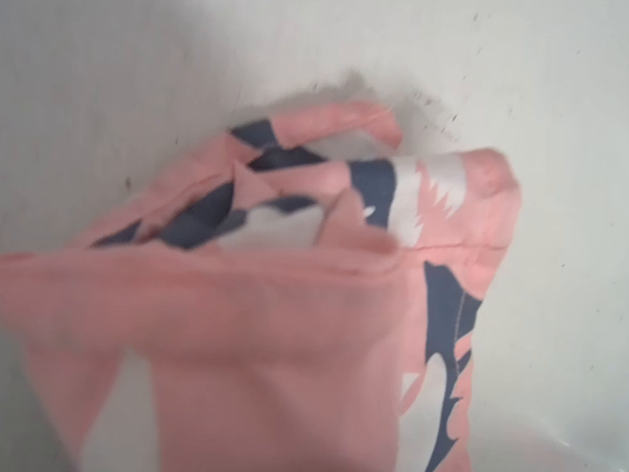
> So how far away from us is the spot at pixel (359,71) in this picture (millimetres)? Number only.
139
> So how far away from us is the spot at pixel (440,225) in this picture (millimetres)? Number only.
132
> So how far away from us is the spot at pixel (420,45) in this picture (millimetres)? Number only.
158
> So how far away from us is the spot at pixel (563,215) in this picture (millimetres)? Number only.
267
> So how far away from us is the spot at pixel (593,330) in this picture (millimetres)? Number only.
327
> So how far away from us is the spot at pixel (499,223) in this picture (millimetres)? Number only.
148
